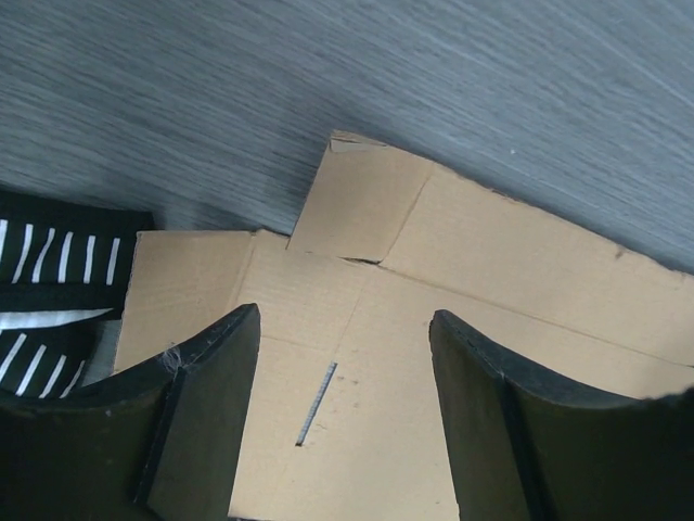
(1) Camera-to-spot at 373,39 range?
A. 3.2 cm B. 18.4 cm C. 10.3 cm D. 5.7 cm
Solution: B.
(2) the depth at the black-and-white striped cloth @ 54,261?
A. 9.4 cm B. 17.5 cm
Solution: B.
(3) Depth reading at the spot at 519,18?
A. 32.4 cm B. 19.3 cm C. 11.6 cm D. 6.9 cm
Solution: B.
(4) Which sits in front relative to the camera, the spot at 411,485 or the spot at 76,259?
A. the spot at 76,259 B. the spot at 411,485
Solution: A.
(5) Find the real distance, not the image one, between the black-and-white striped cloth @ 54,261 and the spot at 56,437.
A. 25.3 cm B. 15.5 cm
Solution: B.
